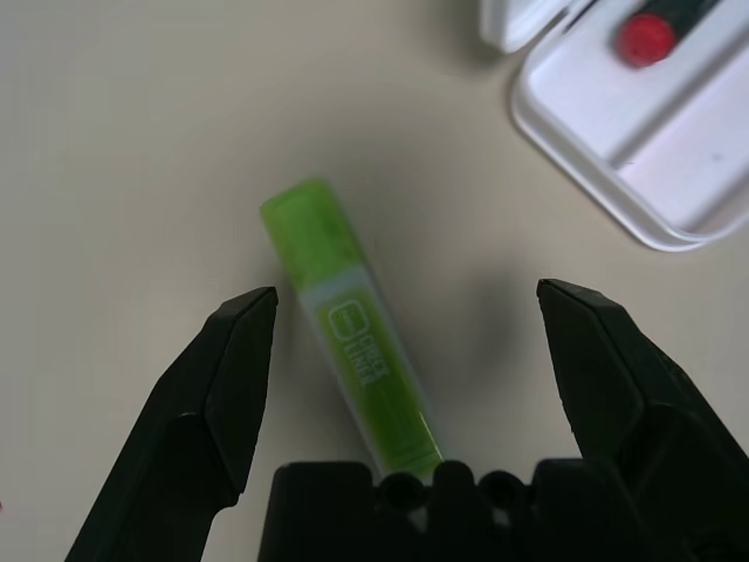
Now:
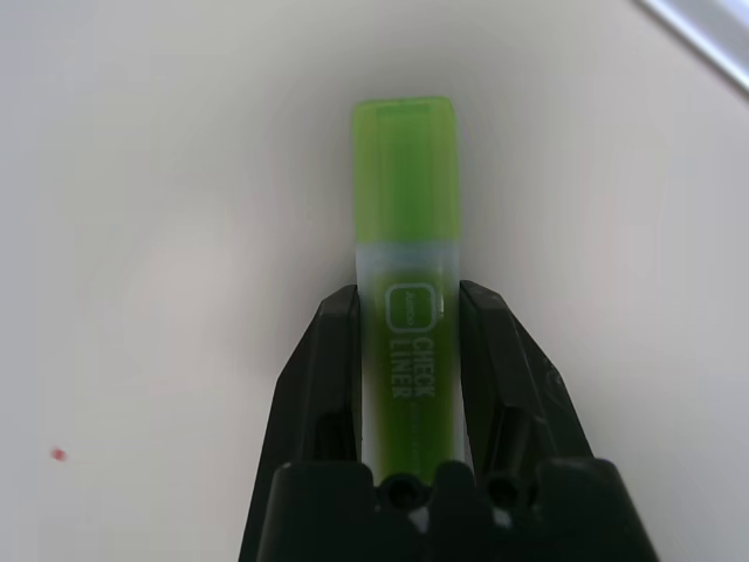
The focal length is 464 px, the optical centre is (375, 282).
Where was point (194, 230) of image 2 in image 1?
[154, 280]
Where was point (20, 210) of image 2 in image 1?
out of view
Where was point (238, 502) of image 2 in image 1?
hidden
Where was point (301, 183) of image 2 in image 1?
[253, 245]
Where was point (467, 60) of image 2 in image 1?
[396, 154]
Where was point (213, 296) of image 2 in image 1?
[166, 341]
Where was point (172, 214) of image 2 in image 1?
[135, 266]
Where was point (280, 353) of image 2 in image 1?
hidden
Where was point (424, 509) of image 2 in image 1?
on the gripper
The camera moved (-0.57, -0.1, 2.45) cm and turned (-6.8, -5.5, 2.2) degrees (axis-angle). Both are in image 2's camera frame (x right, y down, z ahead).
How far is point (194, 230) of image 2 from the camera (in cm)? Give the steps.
Match in image 1: (154, 280)
Lens distortion: small
Corrected for the turn = (154, 280) rotated by (6.8, 5.5, -2.2) degrees = (204, 233)
Shift in x = 204 - 194 = 10 px
Pixels from centre = 204 - 375 = -171 px
Depth = (focal length · move right - pixels from centre · move ahead) / shift = (464 · (-0.57) - (-171) · 2.45) / 10 = (-264.48 - (-418.95)) / 10 = 154.47 / 10 = 15.4 cm
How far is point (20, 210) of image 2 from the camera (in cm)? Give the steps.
Match in image 1: out of view, so can't triangulate
Depth by eye ≈ 16.5 cm
